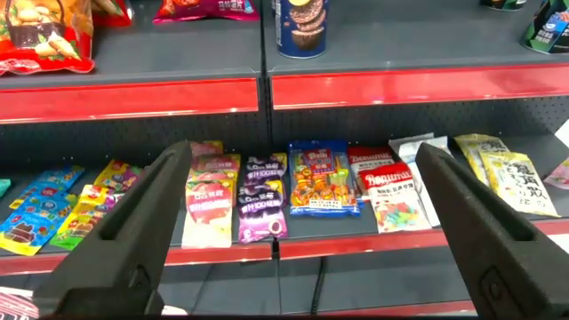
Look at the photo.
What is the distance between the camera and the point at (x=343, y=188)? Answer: Roughly 712 millimeters.
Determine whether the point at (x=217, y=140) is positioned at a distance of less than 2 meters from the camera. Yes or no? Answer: Yes.
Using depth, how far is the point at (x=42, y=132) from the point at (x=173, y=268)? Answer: Roughly 576 millimeters.
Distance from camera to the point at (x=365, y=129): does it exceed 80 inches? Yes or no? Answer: No.
